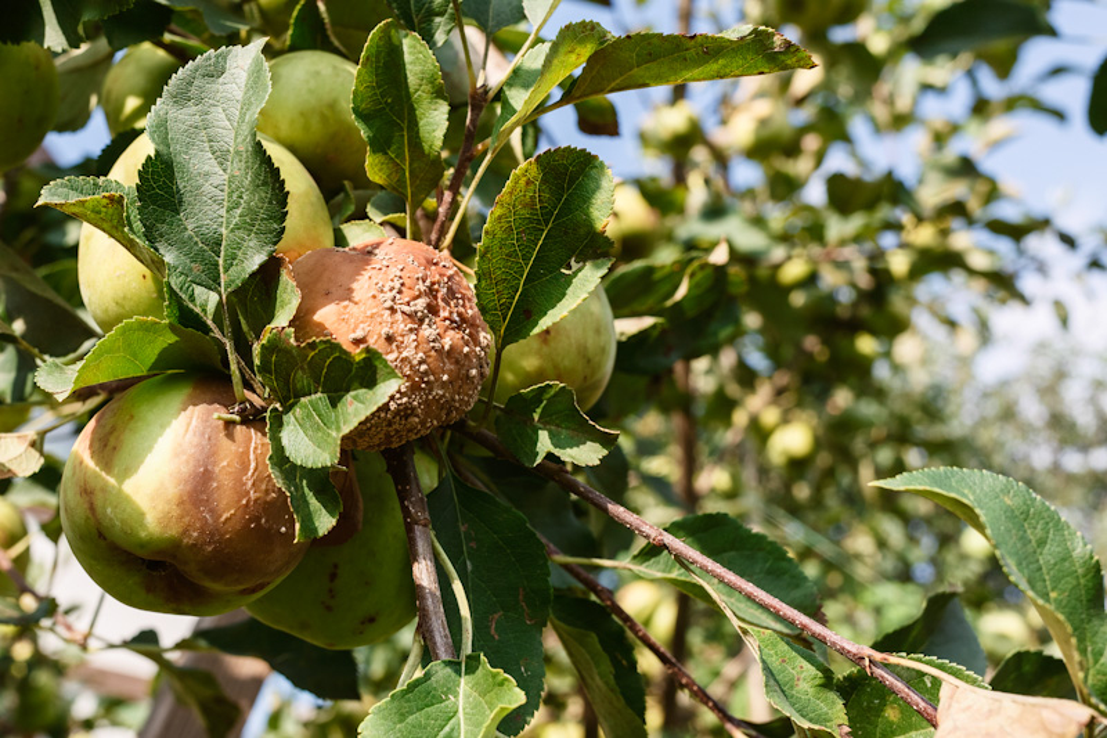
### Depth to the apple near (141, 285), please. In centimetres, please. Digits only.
37.6

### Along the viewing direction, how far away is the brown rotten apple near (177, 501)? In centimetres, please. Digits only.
33.3

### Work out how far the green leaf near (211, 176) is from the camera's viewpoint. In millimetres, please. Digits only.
343

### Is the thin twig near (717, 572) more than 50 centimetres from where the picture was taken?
no

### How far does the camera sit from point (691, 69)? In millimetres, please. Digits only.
365

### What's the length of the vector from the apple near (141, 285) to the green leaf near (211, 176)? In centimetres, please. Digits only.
5.2

